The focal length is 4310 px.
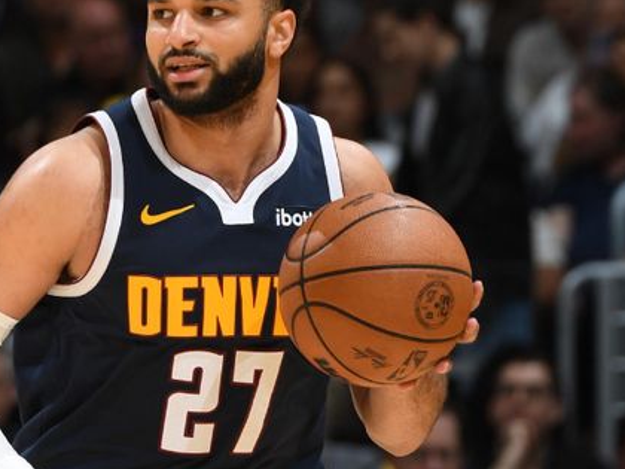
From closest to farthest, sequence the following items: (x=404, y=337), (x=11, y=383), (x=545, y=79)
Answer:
(x=404, y=337)
(x=11, y=383)
(x=545, y=79)

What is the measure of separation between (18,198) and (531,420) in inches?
363

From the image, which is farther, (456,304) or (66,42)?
(66,42)

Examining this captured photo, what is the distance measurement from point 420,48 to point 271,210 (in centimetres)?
1152

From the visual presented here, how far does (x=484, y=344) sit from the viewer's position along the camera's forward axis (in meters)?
18.6

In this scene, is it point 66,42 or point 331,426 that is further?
point 66,42

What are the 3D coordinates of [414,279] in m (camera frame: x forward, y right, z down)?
(7.58, 0.18, 0.08)

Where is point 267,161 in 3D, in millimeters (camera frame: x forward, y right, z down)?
(8297, -87, -140)

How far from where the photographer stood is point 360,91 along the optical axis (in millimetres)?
18507

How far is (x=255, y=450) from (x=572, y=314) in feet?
32.8

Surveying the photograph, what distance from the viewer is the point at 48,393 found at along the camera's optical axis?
816cm

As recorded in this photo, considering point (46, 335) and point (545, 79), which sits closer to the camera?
point (46, 335)

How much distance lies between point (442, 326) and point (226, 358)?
1.67ft

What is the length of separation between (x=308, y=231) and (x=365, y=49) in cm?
1253

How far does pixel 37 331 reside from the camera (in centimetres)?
816

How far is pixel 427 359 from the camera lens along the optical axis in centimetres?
768

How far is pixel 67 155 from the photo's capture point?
7.97m

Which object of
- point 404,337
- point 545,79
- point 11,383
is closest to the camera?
point 404,337

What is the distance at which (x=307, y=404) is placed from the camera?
821 cm

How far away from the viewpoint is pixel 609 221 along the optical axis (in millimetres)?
18851

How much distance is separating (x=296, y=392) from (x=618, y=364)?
9742 mm

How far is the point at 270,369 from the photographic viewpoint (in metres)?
8.01

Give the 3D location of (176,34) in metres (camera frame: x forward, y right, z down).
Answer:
(7.93, -0.25, -0.37)
